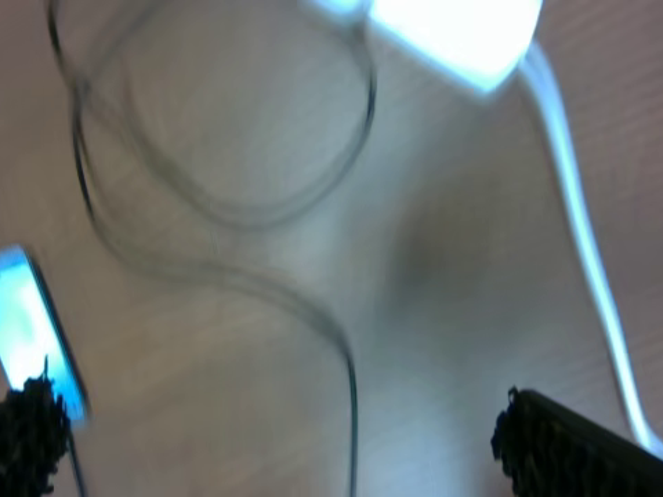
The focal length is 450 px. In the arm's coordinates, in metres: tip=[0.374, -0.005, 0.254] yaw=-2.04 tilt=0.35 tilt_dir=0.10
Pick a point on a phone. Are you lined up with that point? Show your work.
Phone: at (13, 298)
Going straight down, the gripper lands at: (359, 248)
Gap right in the image ≈ -0.318 m
Gap up in the image ≈ -0.058 m
Image right, in the arm's axes = (cos(yaw), sin(yaw)) = (cos(-2.04), sin(-2.04)) = (-0.452, -0.892)
Image up, in the arm's axes = (-sin(yaw), cos(yaw)) = (0.892, -0.452)
Move = gap right × image right + gap up × image up = -0.318 × (-0.452, -0.892) + (-0.058) × (0.892, -0.452) = (0.092, 0.310) m
Target = tip + move = (0.374, -0.005) + (0.092, 0.310) = (0.466, 0.305) m
Distance to move = √(0.092² + 0.310²) = 0.323 m
Lined up (within 0.02 m)? 0.323 ≥ 0.02, so no
